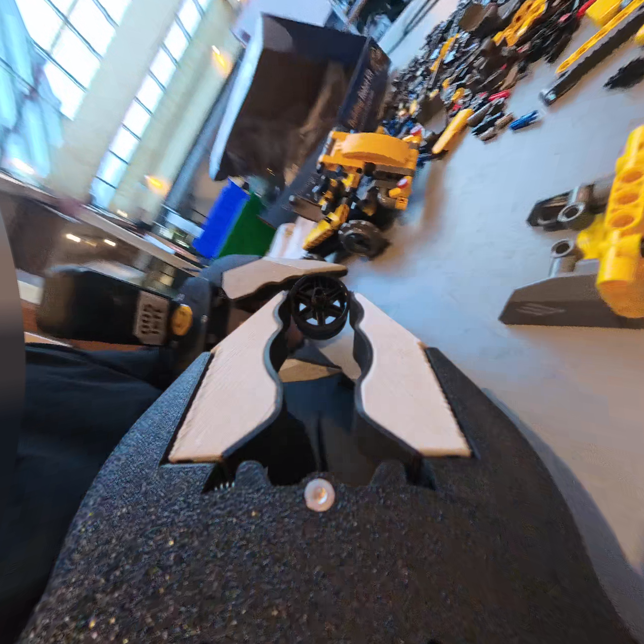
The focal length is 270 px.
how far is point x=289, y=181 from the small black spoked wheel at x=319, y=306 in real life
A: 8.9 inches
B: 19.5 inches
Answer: B
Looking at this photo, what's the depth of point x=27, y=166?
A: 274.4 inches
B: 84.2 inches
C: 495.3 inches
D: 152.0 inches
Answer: D
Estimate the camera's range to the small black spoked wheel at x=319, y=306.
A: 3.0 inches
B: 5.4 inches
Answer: B
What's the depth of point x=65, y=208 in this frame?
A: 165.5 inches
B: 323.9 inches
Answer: A
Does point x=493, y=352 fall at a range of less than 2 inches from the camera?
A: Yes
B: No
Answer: B
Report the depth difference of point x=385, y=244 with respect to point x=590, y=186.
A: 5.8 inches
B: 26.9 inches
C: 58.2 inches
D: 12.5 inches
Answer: A
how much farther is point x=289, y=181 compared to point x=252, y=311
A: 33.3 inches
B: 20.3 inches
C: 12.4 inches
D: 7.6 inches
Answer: C
